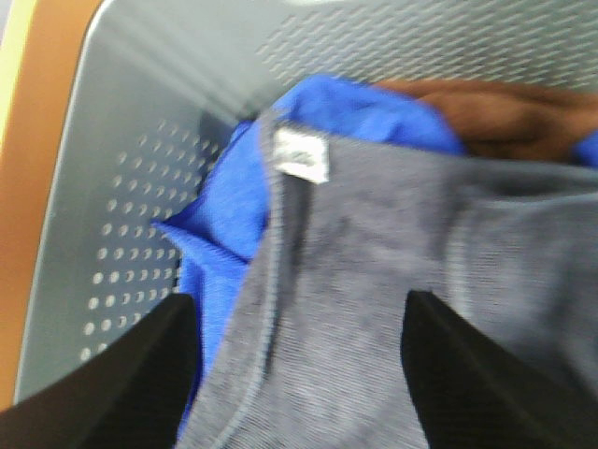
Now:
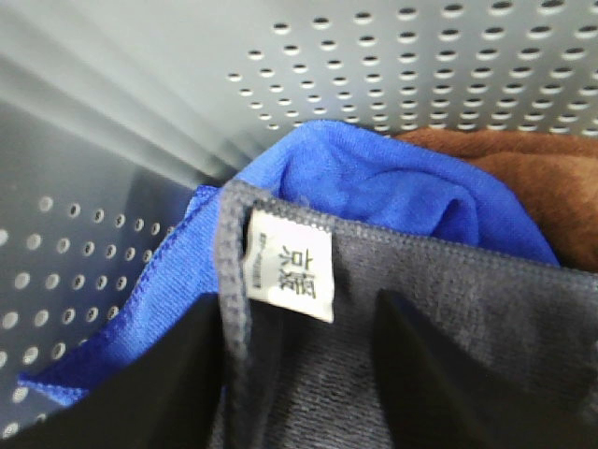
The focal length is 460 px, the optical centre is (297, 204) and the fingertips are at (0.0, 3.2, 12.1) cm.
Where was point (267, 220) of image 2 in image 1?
[286, 134]
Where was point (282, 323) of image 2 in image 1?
[299, 187]
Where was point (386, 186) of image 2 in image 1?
[360, 116]
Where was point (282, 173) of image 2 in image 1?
[294, 108]
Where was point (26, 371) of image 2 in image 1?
[155, 219]
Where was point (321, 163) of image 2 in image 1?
[319, 102]
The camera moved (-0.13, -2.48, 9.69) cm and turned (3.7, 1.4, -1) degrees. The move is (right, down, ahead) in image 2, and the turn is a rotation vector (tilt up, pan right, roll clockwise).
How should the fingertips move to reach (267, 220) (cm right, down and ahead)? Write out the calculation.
Match in image 1: (286, 134)
Lens distortion: small
Without the rotation = (286, 134) rotated by (-3.7, -1.4, 1) degrees = (276, 164)
Disparity in y = 164 - 220 = -56 px
Pixels from centre = 164 - 204 = -40 px
Depth = (focal length * move down - pixels from centre * move ahead) / disparity = (460 * (-2.48) - (-40) * 9.69) / (-56) = (-1140.8 - (-387.6)) / (-56) = -753.2 / (-56) = 13.5 cm
Right of the camera = (x - centre x) * depth / focal length = (267 - 297) * 13.5 / 460 = -0.9 cm
Down from the camera = (y - centre y) * depth / focal length = (220 - 204) * 13.5 / 460 = 0.5 cm
From the fingertips = (right, down, depth) - fingertips = (-0.9, 0.5, 13.5) - (0.0, 3.2, 12.1) = (-0.9, -2.7, 1.4) cm
Between the fingers? no
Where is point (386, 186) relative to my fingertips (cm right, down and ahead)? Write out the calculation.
Match in image 1: (360, 116)
Lens distortion: small
Without the rotation = (360, 116) rotated by (-3.7, -1.4, 1) degrees = (349, 148)
Disparity in y = 148 - 186 = -38 px
Pixels from centre = 148 - 204 = -56 px
Depth = (focal length * move down - pixels from centre * move ahead) / disparity = (460 * (-2.48) - (-56) * 9.69) / (-38) = (-1140.8 - (-542.64)) / (-38) = -598.16 / (-38) = 15.7 cm
Right of the camera = (x - centre x) * depth / focal length = (386 - 297) * 15.7 / 460 = 3.0 cm
Down from the camera = (y - centre y) * depth / focal length = (186 - 204) * 15.7 / 460 = -0.6 cm
From the fingertips = (right, down, depth) - fingertips = (3.0, -0.6, 15.7) - (0.0, 3.2, 12.1) = (3.0, -3.8, 3.6) cm
Between the fingers? no
